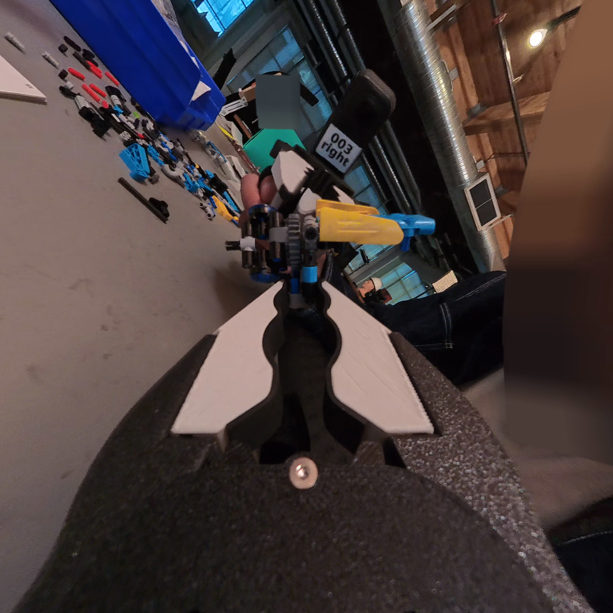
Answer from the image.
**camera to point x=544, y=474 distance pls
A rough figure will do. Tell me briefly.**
Estimated at 25 centimeters.

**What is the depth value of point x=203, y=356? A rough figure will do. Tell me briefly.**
Point x=203, y=356 sits about 8 centimeters away.

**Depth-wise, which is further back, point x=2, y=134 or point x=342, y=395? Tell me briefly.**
I think point x=2, y=134.

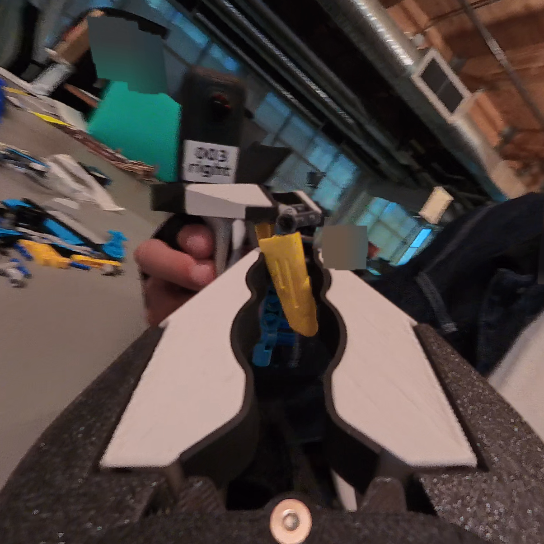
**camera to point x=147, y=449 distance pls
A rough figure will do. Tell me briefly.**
Estimated at 7 centimeters.

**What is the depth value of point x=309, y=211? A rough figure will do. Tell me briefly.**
Point x=309, y=211 sits about 15 centimeters away.

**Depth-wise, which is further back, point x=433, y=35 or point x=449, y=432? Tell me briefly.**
I think point x=433, y=35.

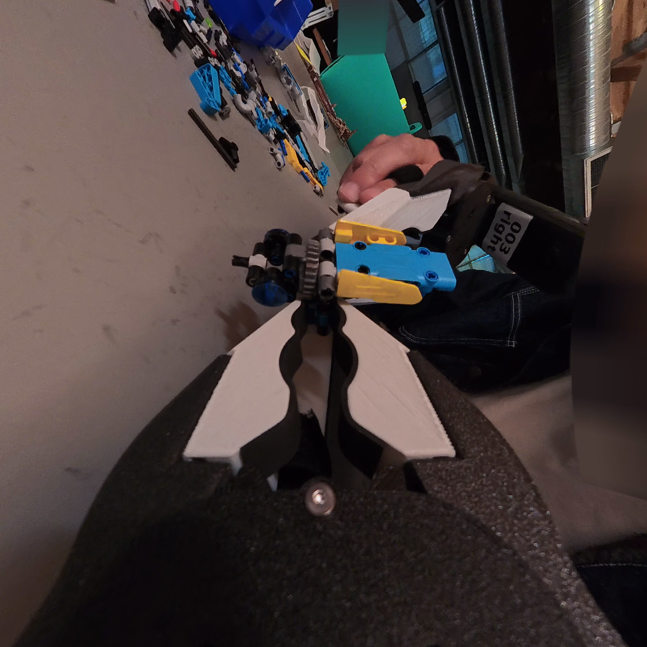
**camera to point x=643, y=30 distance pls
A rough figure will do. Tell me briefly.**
Estimated at 259 centimeters.

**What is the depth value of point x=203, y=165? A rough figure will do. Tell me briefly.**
Point x=203, y=165 sits about 20 centimeters away.

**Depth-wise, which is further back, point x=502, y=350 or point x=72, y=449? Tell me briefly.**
I think point x=502, y=350.

